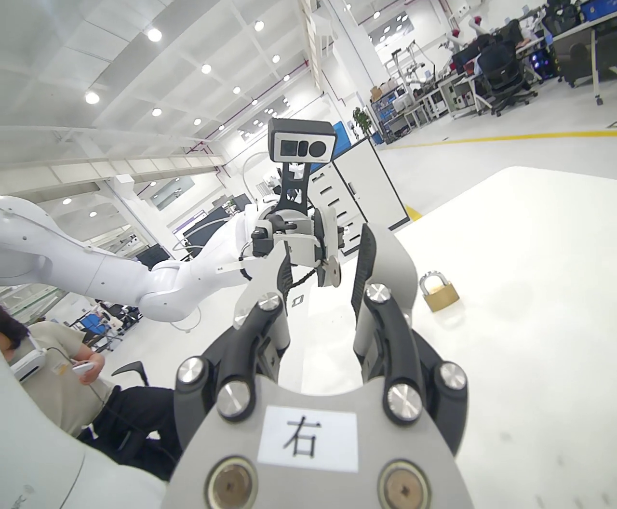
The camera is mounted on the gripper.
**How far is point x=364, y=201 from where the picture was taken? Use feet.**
7.5

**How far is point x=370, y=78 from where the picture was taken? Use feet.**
16.1

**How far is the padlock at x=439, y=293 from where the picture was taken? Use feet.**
1.1

